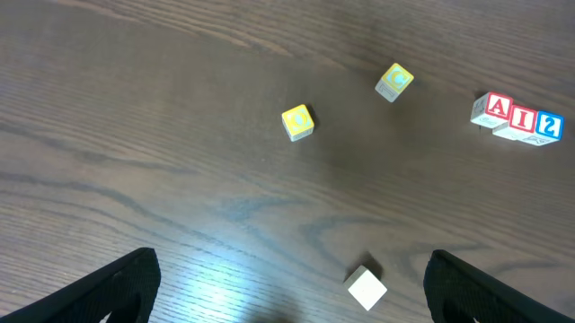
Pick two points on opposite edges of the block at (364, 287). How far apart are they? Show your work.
Real size: about 3.0 cm
Edges: (355, 297), (375, 277)
Size in pixels = sqrt((375 - 355)^2 + (297 - 277)^2) = 28 px
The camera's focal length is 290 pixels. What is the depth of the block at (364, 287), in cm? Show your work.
Distance from the camera = focal length * real size / size in pixels = 290 * 3.0 / 28 = 31.1 cm
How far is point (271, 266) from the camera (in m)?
0.34
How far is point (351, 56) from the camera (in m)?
0.39
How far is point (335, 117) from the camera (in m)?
0.37
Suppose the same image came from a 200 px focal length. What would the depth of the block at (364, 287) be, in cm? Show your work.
Distance from the camera = focal length * real size / size in pixels = 200 * 3.0 / 28 = 21.4 cm
